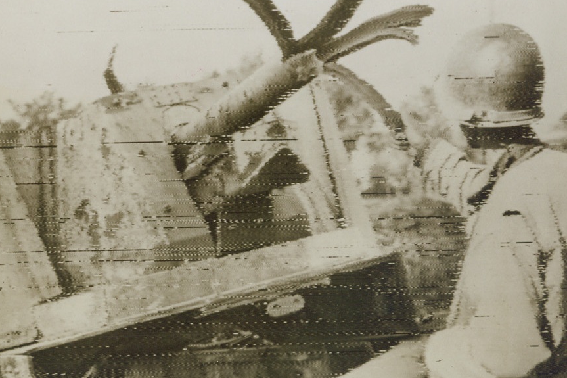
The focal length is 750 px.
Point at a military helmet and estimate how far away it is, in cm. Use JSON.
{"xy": [496, 77], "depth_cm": 132.2}
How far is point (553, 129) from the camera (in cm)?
132.8
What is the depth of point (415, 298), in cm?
131.9
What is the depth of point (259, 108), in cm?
131.3
